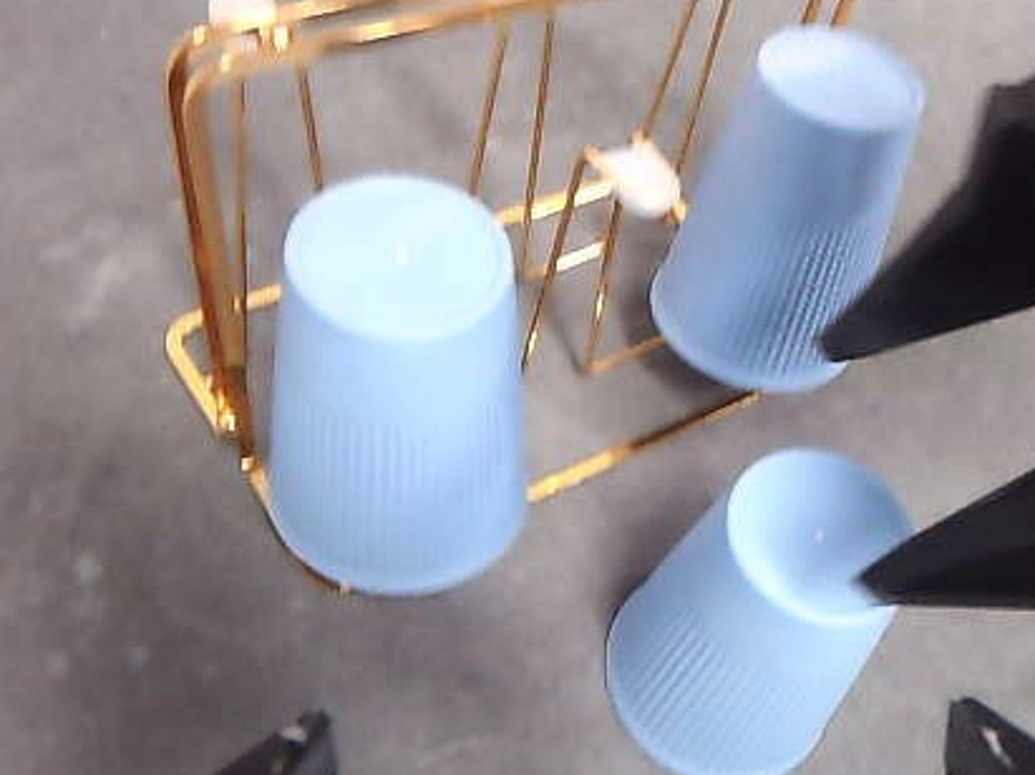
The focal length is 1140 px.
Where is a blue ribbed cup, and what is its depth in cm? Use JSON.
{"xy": [399, 391], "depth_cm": 29.2}
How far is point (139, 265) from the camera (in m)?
0.447
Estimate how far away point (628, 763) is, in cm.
38.6
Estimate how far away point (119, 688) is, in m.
0.363
